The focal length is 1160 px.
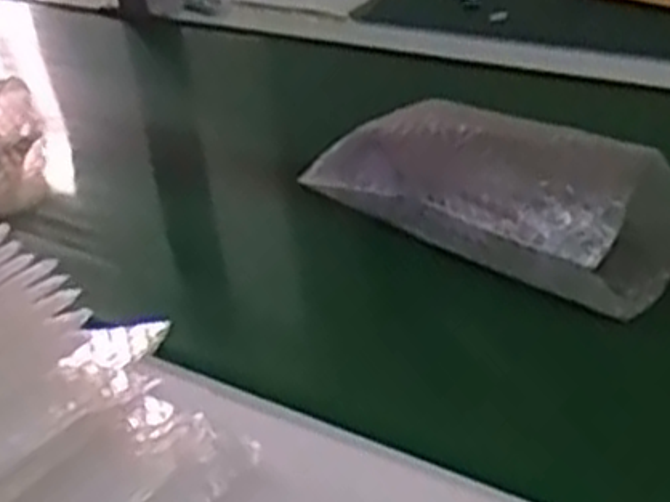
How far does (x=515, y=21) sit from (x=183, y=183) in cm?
34.9

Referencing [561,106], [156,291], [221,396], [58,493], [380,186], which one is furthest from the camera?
[156,291]

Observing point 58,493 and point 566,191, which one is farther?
point 566,191

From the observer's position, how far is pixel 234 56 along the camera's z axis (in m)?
1.080

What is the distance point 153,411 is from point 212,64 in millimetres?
640

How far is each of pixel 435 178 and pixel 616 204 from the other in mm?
119

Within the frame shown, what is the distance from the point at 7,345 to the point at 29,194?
388 mm

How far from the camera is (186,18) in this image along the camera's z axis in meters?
1.082

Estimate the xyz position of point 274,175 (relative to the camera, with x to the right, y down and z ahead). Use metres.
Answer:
(-0.054, -0.067, 1.034)

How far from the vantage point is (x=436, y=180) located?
644 mm

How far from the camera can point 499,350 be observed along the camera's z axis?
69.8cm

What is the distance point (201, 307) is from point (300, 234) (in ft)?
0.426

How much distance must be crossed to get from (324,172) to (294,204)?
322 mm

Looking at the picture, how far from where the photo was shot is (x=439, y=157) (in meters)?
0.643

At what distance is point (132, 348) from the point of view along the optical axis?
56.6 centimetres

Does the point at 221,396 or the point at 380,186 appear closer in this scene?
the point at 221,396

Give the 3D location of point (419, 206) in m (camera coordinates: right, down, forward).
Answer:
(0.047, -0.025, 0.658)

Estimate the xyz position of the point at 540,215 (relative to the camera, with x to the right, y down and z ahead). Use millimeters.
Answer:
(102, -18, 583)

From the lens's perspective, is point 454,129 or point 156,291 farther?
point 156,291

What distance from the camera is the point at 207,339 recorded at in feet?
3.461

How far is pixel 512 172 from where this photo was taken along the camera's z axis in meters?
0.600

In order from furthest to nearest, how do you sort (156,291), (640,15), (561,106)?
(156,291), (640,15), (561,106)

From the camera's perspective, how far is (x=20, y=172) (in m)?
0.859
